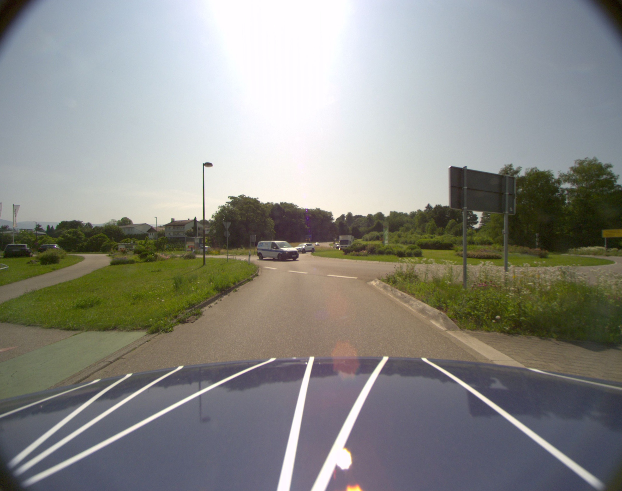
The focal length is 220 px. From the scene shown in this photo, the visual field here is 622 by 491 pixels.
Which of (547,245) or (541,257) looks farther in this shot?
(547,245)

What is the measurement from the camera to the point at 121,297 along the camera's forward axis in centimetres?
746

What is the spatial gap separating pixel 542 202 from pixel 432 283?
182 ft

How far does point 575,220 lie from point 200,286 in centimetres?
6746

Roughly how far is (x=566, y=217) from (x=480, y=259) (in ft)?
144

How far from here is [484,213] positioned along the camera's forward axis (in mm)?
5945

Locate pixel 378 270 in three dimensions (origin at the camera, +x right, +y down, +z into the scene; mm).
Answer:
(3982, 1351, 13221)

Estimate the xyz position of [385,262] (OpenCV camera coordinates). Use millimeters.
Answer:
(5634, 1151, 16804)

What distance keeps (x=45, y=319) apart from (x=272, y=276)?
7.53m

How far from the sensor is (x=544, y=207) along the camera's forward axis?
42.7 meters

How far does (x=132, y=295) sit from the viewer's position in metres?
7.43

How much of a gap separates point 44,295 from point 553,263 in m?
30.0

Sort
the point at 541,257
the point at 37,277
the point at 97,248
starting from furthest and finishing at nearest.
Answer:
the point at 97,248 → the point at 541,257 → the point at 37,277

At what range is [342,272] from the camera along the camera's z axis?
39.9 feet

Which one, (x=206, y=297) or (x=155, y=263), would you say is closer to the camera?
(x=206, y=297)

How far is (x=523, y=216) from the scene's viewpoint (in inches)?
1796

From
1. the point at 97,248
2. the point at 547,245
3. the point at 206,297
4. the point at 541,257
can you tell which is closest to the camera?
the point at 206,297

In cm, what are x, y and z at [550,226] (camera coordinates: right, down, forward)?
(4839, -426, 4437)

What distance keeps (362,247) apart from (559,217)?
5067cm

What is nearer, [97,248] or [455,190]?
[455,190]

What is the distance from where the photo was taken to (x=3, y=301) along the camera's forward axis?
327 inches

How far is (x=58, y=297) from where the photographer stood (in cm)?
866

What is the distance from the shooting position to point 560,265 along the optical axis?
49.4ft
